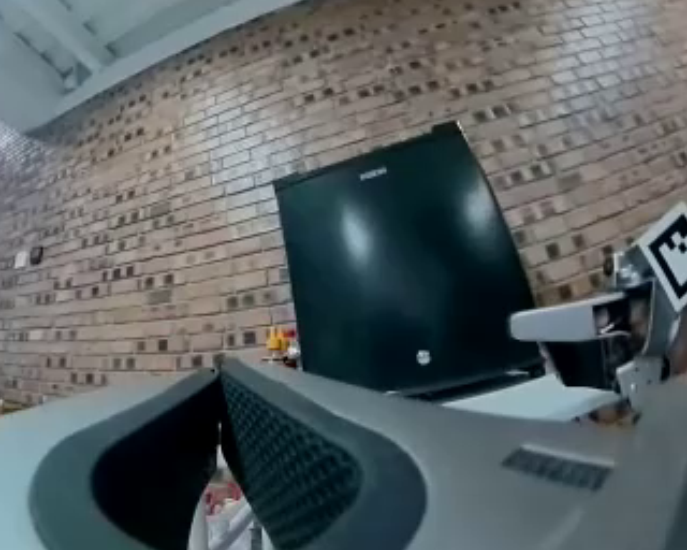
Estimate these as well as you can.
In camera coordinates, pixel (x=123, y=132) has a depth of 124.9 cm.
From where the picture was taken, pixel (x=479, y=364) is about 56.0 cm away.
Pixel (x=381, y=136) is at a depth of 110.9 cm.
